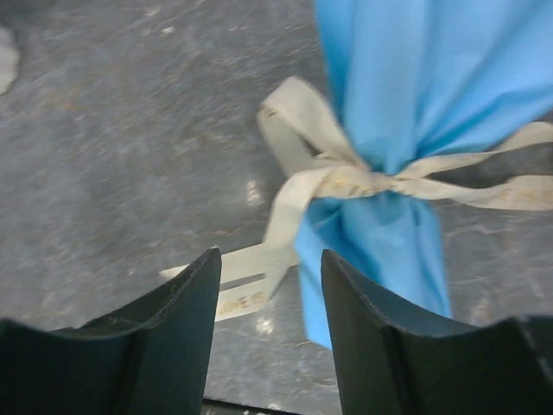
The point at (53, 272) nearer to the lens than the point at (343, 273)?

No

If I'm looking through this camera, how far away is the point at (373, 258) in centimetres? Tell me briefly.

It's about 20.8 cm away.

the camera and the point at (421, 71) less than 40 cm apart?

Yes

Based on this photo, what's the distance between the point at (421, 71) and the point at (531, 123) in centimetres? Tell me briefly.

Looks like 8.9 cm.

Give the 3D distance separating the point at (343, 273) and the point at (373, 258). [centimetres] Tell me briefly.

Around 10.7 cm.

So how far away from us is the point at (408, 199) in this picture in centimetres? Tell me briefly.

I'd estimate 20.9 cm.

